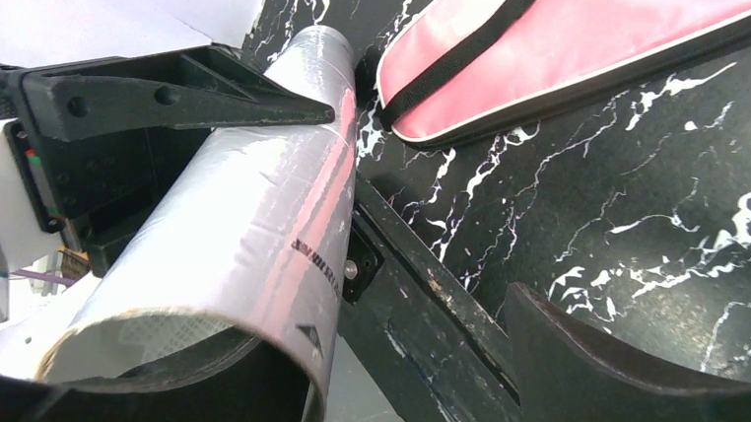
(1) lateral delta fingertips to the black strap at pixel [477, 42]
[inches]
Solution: Should be 1.8 in right.
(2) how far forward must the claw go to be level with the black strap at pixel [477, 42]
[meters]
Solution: 0.246 m ahead.
